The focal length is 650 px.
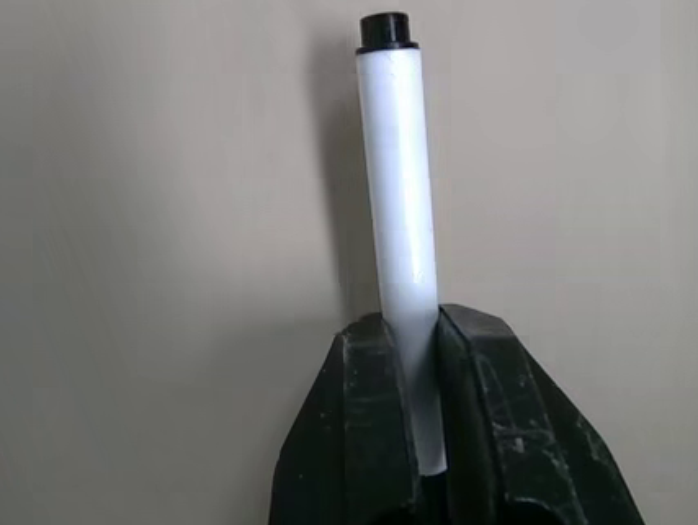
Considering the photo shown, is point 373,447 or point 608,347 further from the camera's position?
point 608,347

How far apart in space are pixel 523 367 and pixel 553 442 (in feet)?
0.04

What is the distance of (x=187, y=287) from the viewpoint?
0.369 feet

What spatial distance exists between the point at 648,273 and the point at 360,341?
0.06 metres

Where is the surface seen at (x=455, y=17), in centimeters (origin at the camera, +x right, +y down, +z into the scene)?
(1.8, -4.2, 10.9)

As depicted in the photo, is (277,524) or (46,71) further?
(46,71)

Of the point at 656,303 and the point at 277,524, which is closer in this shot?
the point at 277,524

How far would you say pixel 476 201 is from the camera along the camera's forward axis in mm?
113

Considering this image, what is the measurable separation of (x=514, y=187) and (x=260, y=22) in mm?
52

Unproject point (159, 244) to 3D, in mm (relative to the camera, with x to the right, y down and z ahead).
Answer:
(-33, -3, 112)

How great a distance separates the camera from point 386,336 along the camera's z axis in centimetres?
8.8

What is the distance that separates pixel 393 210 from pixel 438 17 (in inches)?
1.55

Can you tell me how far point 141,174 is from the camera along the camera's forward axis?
0.360 feet

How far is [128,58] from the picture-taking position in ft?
0.35

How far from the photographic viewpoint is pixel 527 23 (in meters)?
0.11

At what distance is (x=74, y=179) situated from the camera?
10.9cm

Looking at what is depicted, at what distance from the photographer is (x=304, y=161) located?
111 mm

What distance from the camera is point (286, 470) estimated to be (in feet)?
0.22

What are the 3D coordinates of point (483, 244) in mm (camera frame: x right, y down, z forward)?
(24, -3, 115)

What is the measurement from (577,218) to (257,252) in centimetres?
5.7
